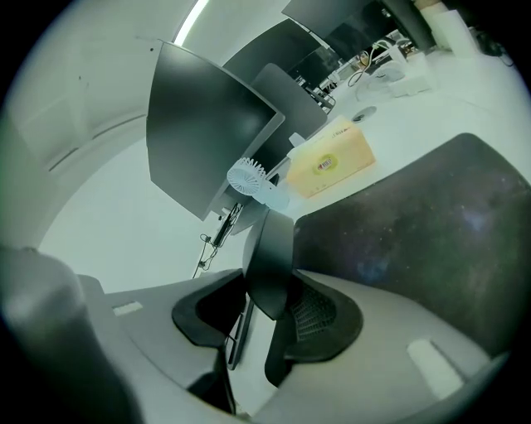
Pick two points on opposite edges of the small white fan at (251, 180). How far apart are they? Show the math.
True span ≈ 12.3 cm
Endpoints: (235, 164), (280, 209)
Span in pixels = √((280 − 235)² + (209 − 164)²) = 64 px
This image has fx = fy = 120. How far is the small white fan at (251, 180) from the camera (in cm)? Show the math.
Depth = focal length × true span / span in pixels = 120 × 12.3 / 64 = 23.1 cm
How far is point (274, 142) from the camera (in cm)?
39.1
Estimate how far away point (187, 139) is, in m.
0.247
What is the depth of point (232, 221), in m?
0.550
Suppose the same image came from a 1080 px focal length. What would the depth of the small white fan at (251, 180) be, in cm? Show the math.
Depth = focal length × true span / span in pixels = 1080 × 12.3 / 64 = 207.6 cm
